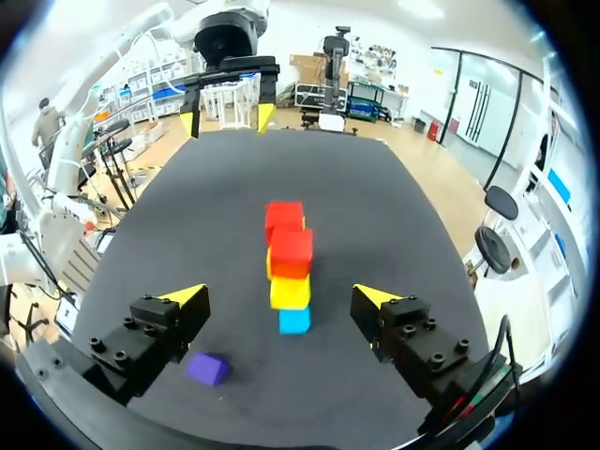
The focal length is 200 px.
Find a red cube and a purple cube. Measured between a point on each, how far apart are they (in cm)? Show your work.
Red cube: at (291, 246), depth ≈ 14.3 cm
Purple cube: at (207, 369), depth ≈ 13.8 cm
Difference across the image ≈ 14.9 cm
Depth difference = 14.3 − 13.8 = 0.5 cm
Total distance = √(difference across the image² + depth difference²) = √(14.9² + 0.5²) = 14.9 cm
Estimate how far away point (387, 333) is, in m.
0.061
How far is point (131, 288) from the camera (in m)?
0.213
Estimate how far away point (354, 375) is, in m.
0.160
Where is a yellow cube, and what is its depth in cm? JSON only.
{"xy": [291, 294], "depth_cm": 14.9}
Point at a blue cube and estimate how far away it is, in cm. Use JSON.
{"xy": [294, 321], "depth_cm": 18.3}
